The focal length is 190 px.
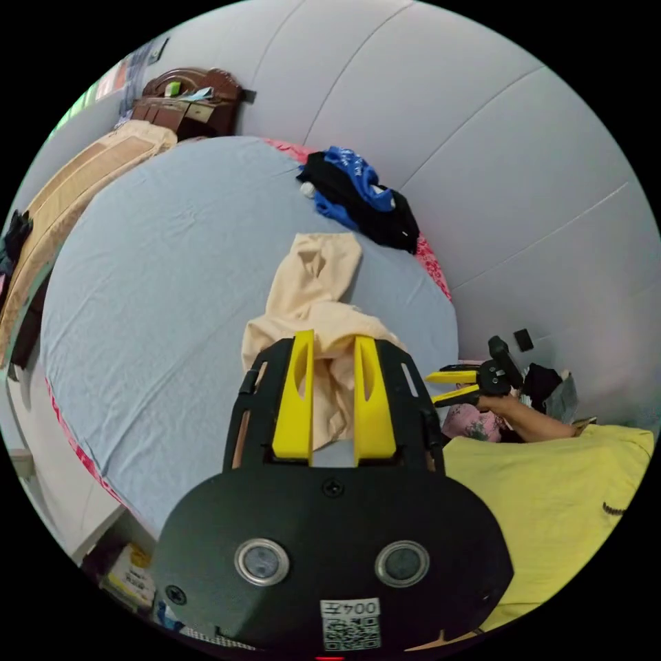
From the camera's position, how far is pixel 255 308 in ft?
1.352

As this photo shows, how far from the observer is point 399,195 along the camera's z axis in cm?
66.9

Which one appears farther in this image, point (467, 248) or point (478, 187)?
point (467, 248)

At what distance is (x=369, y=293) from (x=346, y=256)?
134 mm

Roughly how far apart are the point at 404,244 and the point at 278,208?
527 mm

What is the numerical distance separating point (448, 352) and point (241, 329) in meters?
0.717

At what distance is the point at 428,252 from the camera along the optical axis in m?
0.877

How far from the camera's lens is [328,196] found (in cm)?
59.0

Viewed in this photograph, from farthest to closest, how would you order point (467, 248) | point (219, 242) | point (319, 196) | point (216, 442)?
point (467, 248)
point (319, 196)
point (219, 242)
point (216, 442)

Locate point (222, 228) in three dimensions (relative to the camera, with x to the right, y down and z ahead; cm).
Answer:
(-30.4, -29.5, 42.4)

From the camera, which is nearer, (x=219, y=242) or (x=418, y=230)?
(x=219, y=242)

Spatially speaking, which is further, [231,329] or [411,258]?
[411,258]

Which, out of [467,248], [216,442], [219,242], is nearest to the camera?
[216,442]

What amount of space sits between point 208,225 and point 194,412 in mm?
464

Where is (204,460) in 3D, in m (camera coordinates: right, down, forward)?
(-0.250, 0.234, 0.278)

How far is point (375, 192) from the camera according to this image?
22.83 inches

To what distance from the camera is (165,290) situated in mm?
328

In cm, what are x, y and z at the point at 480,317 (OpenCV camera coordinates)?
(99.7, -14.2, 111.4)

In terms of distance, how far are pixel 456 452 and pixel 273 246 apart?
0.718m

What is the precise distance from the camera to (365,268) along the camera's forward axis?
2.004ft

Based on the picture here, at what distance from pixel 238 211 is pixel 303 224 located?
20.3 cm

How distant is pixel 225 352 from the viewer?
1.180 feet

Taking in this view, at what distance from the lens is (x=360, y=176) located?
1.898ft
